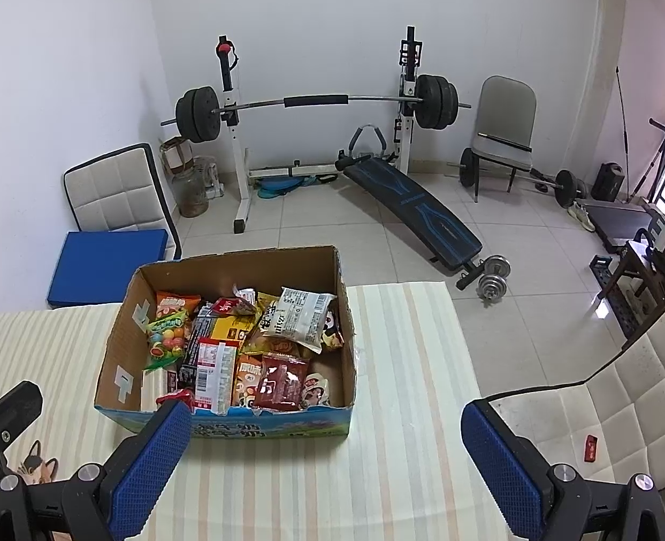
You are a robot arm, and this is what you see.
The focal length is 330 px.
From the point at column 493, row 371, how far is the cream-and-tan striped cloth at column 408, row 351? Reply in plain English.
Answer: Around 105.9 centimetres.
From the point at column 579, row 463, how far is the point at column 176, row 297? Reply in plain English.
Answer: Around 107.4 centimetres.
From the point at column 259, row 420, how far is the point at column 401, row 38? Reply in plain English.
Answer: Around 218.8 centimetres.
